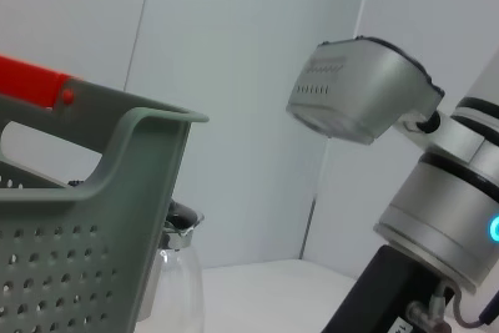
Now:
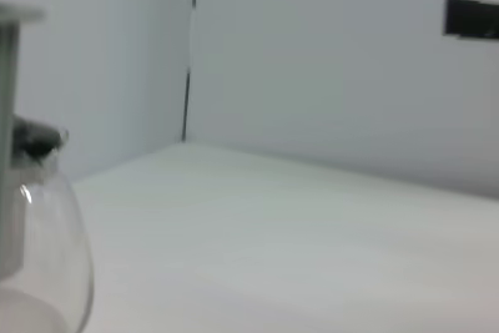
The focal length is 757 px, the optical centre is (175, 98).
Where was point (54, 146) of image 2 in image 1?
[192, 224]
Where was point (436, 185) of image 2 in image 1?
out of view
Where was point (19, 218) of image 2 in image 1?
[156, 274]
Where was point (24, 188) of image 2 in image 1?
[163, 251]
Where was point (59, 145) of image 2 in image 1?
[195, 224]
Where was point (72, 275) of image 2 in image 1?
[188, 331]
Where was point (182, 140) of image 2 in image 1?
[299, 258]
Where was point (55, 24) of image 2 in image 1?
[205, 134]
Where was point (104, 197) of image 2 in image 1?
[220, 290]
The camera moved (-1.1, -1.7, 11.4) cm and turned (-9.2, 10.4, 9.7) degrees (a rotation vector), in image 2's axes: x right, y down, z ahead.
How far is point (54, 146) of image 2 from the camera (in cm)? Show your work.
Same point in image 1: (192, 224)
Lens distortion: small
Corrected for the turn = (192, 224) rotated by (9.2, -10.4, -9.7) degrees = (65, 109)
Disparity in y = 109 − 146 = -37 px
Pixels from centre = 109 − 98 = 11 px
Depth = (focal length × move down − pixels from centre × move ahead) ÷ disparity = (757 × (-1.7) − 11 × 11.4) ÷ (-37) = (-1286.9 − 125.4) ÷ (-37) = -1412.3 ÷ (-37) = 38.2 cm
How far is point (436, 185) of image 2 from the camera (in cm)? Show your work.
Same point in image 1: out of view, so can't triangulate
Depth ≈ 80.1 cm
